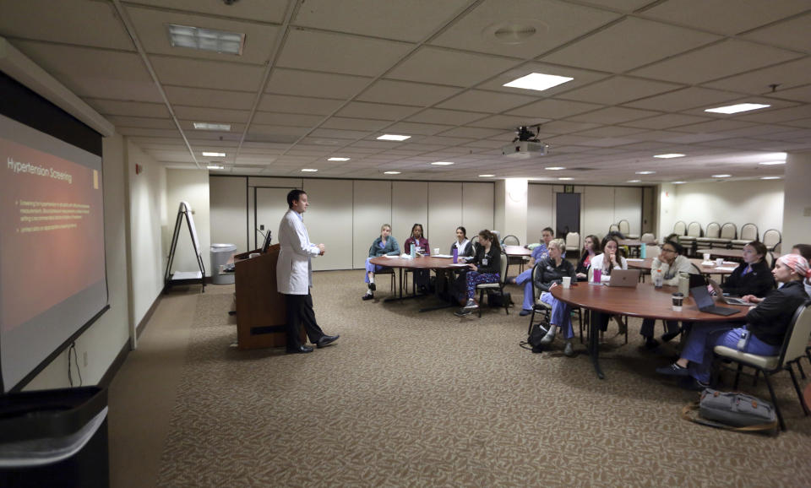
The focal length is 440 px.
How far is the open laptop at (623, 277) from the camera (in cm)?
490.6
